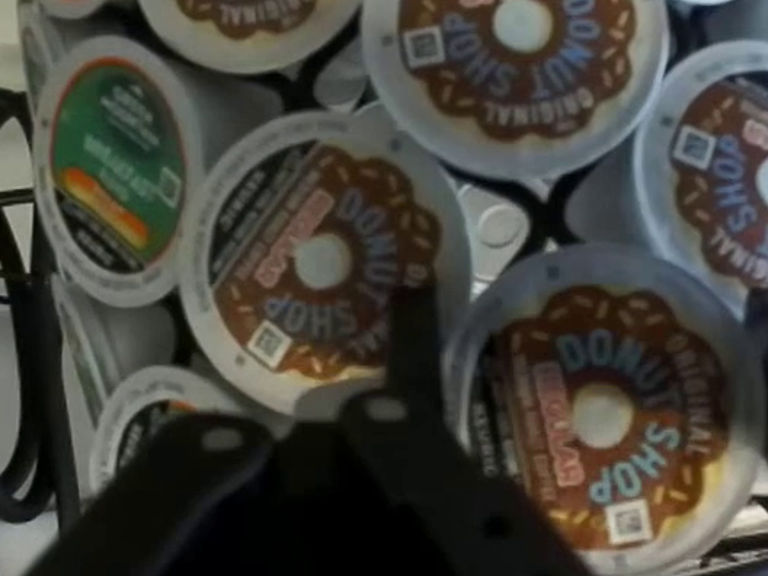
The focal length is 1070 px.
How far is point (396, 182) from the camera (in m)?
0.164
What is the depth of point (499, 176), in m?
0.163
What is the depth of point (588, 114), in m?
0.162
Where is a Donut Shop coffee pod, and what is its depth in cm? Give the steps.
Location: (601, 365)
Edges: (493, 285), (738, 511)
Span in the image = √((738 − 493)² + (511 − 285)²) = 333 px
Physical span ≈ 4.7 cm
Distance = focal length × physical span ÷ span in the image = 1070 × 4.7 ÷ 333 = 15.1 cm
